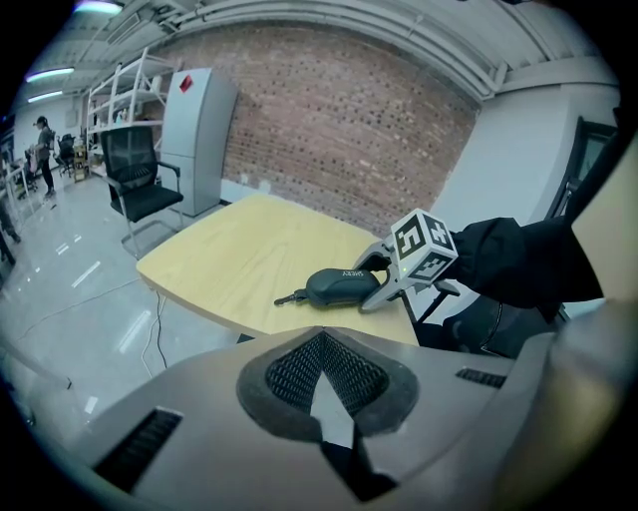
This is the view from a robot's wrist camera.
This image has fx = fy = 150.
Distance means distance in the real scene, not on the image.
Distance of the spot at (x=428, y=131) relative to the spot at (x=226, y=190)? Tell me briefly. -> Best guess: 255 centimetres.
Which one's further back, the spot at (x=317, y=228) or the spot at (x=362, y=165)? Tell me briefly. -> The spot at (x=362, y=165) sits farther back.
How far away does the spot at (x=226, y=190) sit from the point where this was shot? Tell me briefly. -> Looks like 175 centimetres.
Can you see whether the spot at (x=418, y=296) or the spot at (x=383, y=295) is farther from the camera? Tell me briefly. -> The spot at (x=418, y=296) is further away.
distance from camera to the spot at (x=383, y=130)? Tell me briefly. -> Close to 125 centimetres.
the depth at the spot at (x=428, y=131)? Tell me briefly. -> Maybe 116 centimetres.
